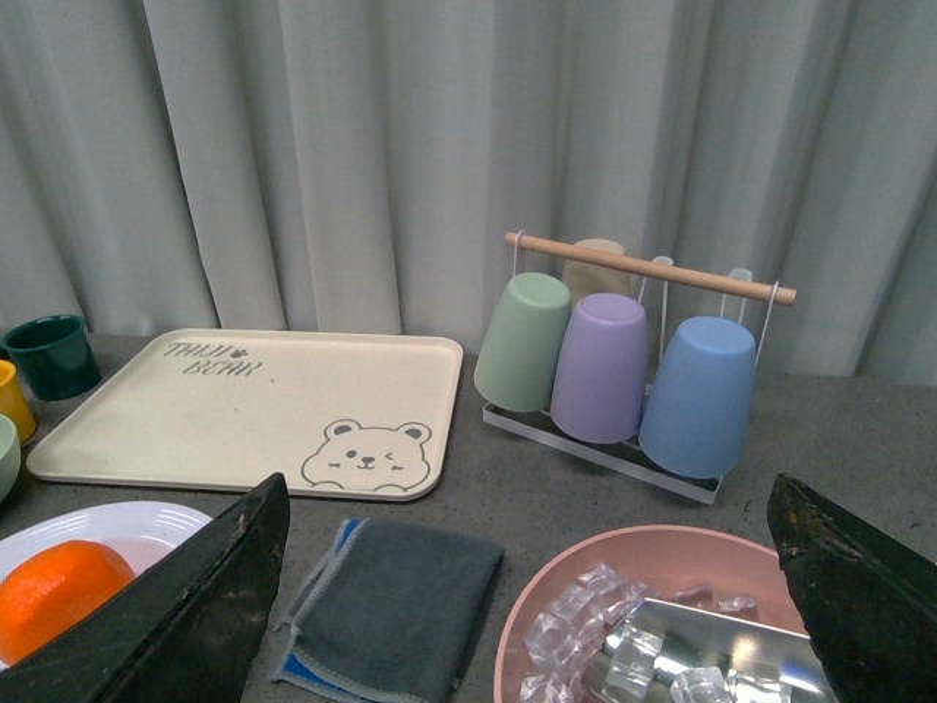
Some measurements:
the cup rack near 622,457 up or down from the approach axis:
down
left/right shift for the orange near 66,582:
left 25 cm
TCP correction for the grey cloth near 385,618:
left 6 cm and down 27 cm
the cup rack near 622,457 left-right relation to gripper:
right
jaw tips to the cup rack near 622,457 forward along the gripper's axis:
33 cm
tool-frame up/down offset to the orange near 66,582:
down 22 cm
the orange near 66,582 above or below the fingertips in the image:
below
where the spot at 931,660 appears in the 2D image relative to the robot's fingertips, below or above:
below
